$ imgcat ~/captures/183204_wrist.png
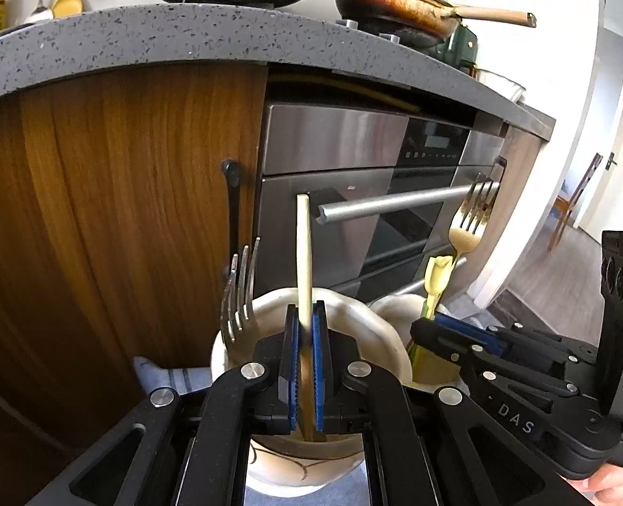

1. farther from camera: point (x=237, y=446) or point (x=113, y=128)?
point (x=113, y=128)
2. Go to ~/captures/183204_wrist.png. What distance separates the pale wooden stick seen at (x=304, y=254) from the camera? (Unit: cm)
~13.2 cm
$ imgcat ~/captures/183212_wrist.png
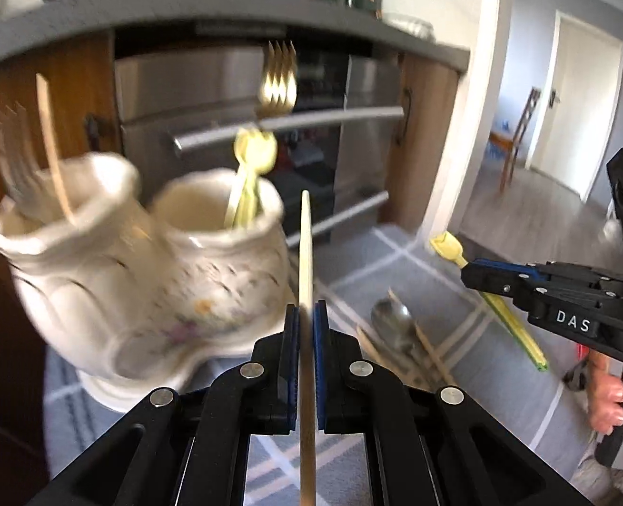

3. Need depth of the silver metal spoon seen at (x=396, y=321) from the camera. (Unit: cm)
~24.2 cm
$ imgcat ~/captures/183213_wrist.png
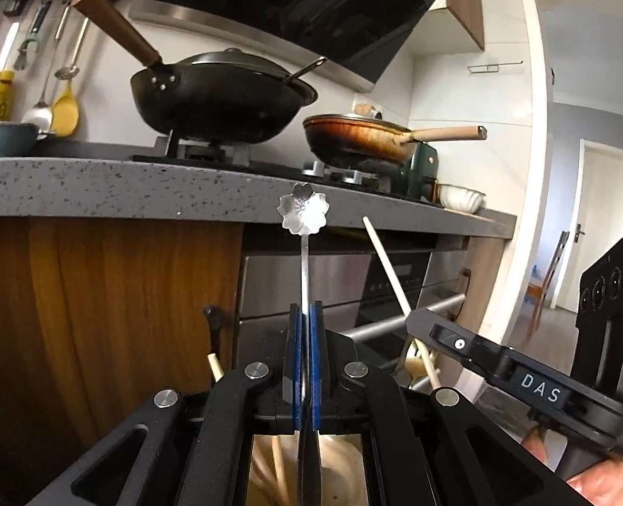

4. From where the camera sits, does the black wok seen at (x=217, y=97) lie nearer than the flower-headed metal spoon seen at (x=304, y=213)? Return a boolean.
false
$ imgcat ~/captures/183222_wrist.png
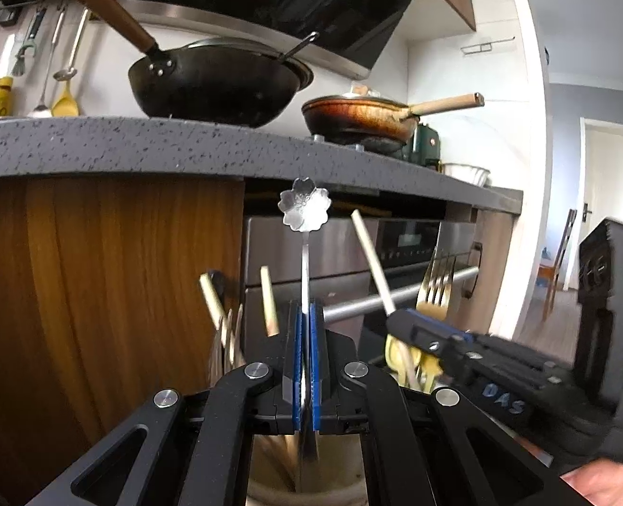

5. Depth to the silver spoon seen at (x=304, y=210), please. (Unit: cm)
~14.9 cm
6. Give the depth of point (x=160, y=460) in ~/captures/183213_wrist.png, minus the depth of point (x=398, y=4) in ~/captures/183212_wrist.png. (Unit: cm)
-74.7 cm
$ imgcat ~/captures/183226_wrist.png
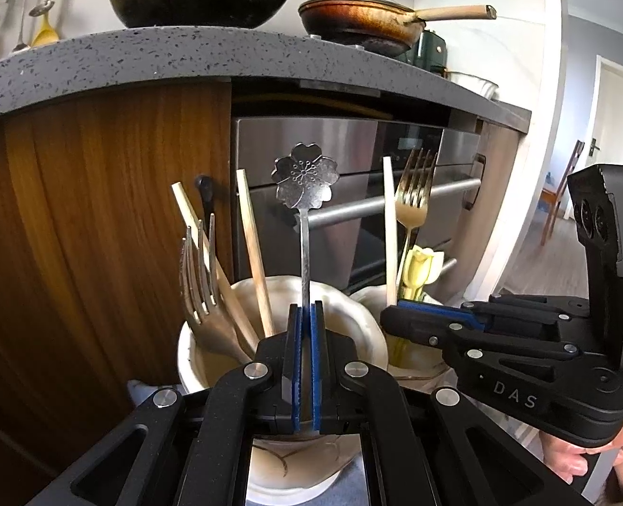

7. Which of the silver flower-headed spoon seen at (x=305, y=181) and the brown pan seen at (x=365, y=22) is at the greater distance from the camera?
the brown pan
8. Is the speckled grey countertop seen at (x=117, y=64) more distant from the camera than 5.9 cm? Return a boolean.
true
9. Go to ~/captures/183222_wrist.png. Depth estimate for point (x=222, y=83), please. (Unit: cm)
~38.9 cm
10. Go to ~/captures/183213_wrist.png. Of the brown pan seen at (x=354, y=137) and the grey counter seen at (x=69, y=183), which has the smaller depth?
the grey counter
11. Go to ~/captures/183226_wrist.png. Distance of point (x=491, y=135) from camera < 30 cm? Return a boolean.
false
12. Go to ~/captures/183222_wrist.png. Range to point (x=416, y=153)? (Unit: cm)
~103.3 cm
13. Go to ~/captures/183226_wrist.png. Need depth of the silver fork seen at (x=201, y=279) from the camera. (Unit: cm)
~11.0 cm
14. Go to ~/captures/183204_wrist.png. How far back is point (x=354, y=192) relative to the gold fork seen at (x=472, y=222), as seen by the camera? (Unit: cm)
~17.5 cm
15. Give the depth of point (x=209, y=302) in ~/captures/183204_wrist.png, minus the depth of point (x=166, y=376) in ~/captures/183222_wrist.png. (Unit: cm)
7.9 cm
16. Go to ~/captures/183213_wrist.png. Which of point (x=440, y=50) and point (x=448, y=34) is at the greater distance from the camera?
point (x=440, y=50)
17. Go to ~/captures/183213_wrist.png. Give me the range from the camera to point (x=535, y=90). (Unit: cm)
~73.2 cm
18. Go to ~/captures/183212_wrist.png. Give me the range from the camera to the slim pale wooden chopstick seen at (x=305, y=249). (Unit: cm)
~15.0 cm
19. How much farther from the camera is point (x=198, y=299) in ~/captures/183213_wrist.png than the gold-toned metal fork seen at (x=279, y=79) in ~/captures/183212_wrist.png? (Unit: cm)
9.4 cm
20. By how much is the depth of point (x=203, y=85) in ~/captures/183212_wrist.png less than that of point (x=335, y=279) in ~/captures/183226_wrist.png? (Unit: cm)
17.5 cm
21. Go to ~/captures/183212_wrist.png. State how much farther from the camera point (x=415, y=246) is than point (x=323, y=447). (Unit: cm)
~18.2 cm
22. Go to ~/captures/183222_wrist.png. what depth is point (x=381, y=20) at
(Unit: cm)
~77.3 cm
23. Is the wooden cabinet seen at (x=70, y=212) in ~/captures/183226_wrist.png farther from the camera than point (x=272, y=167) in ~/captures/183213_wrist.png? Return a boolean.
false
